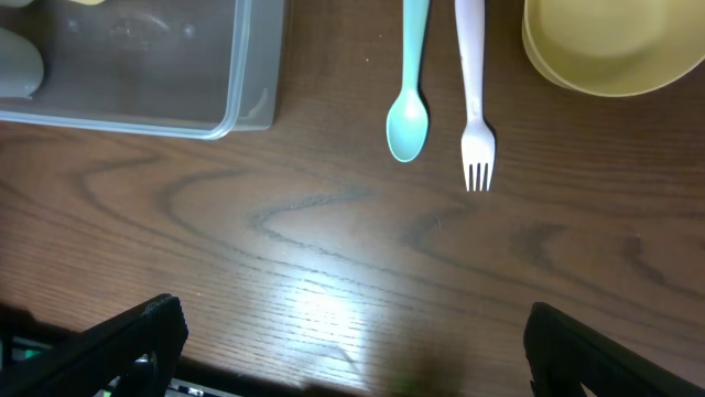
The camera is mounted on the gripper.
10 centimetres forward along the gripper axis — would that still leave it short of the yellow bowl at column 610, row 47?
Yes.
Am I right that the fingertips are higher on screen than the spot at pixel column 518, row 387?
Yes.
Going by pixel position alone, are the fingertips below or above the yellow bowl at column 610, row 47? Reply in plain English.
In the image, the fingertips are below the yellow bowl at column 610, row 47.
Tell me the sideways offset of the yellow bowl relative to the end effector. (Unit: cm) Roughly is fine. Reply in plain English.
Close to 19 centimetres to the right.
